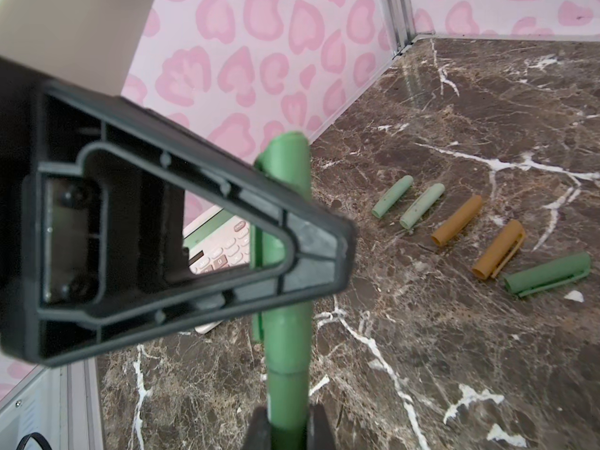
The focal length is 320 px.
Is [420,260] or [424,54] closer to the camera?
[420,260]

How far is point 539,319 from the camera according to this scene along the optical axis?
0.253 metres

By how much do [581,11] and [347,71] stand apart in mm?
321

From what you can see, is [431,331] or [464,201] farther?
[464,201]

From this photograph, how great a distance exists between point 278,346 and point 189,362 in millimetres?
331

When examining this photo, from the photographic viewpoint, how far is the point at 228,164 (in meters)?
0.072

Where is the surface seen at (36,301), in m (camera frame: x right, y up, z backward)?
(-0.062, -0.017, -0.071)

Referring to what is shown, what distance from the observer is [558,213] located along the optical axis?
0.292m

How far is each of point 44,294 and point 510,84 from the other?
1.620 feet

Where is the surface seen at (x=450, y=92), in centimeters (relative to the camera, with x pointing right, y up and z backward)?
(20.3, 16.8, -44.3)

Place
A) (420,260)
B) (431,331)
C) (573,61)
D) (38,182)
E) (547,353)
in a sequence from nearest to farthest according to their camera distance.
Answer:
1. (38,182)
2. (547,353)
3. (431,331)
4. (420,260)
5. (573,61)

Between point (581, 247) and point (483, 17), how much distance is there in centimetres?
39.1

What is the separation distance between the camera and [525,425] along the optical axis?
0.222 m

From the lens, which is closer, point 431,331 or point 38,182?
point 38,182

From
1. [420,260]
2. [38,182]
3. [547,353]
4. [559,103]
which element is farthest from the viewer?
[559,103]

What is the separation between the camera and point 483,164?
353mm

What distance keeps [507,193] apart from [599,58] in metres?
0.196

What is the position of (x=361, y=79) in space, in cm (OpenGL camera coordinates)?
(11.8, 26.4, -62.3)

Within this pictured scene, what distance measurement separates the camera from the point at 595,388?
0.218 m

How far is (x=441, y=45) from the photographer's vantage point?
1.686ft

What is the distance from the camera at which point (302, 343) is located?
0.286 ft

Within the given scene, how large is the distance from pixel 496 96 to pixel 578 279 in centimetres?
23.9

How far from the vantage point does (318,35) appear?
0.538 metres
